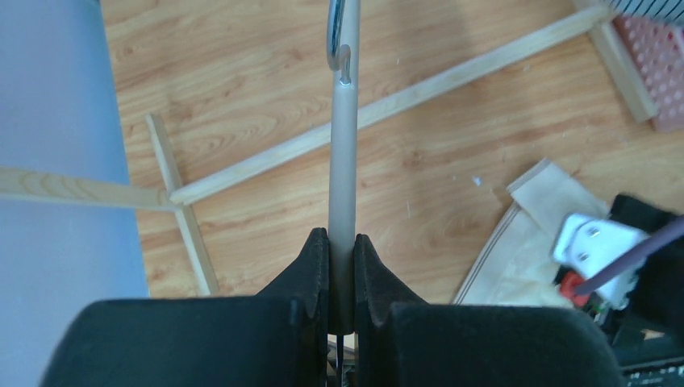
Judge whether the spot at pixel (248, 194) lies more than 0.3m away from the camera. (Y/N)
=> Y
